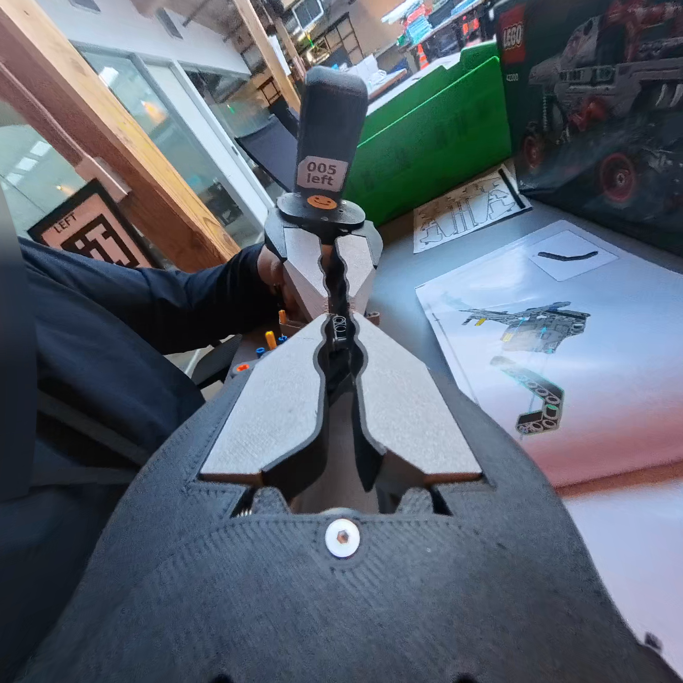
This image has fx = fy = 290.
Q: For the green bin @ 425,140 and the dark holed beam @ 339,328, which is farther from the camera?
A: the green bin
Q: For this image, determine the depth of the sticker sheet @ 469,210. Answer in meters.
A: 0.313 meters
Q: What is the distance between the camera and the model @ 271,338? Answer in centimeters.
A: 16.0 centimeters
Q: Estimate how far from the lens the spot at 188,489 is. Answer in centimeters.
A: 6.1 centimeters
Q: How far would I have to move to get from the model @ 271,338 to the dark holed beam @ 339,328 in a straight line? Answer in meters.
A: 0.043 meters
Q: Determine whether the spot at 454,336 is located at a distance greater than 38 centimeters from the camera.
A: no
